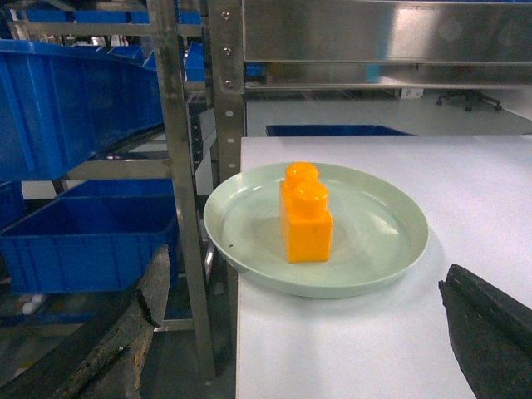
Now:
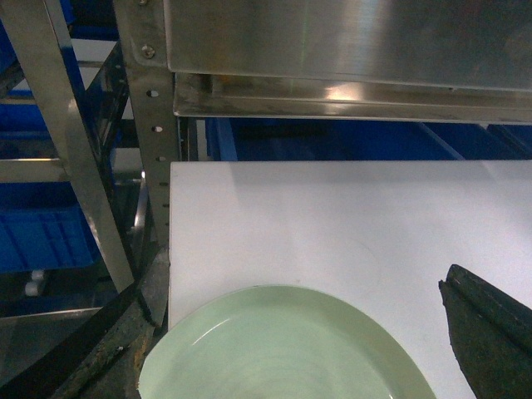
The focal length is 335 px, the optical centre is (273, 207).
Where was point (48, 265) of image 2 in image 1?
hidden
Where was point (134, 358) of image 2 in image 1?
on the gripper
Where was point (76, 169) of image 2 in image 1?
[176, 169]
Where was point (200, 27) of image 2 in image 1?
[260, 35]
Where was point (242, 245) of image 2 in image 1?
hidden
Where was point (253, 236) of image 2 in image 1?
hidden
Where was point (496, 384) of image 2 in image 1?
on the gripper
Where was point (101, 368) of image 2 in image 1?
on the gripper
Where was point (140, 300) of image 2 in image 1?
on the gripper
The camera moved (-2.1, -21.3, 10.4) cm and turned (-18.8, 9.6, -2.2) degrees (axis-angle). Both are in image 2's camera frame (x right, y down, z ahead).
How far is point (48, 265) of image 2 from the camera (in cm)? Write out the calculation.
Same point in image 1: hidden, so can't triangulate
Depth ≈ 70.6 cm
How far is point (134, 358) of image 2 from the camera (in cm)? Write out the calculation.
Same point in image 1: it moves with the camera, so can't triangulate
Depth ≈ 8.1 cm
